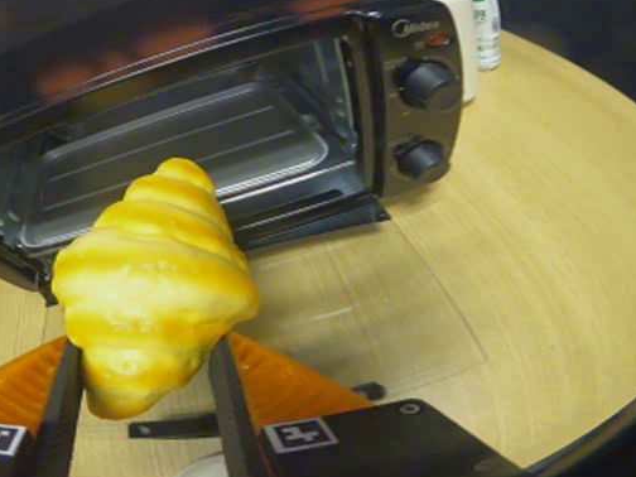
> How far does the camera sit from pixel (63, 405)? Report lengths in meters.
0.087 meters
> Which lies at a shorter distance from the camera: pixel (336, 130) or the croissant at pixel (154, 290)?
the croissant at pixel (154, 290)
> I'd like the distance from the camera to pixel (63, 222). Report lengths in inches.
11.1 inches
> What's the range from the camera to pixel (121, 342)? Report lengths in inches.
4.6 inches
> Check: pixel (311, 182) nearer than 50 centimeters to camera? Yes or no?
yes
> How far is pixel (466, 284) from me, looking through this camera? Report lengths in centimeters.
31.0 centimeters
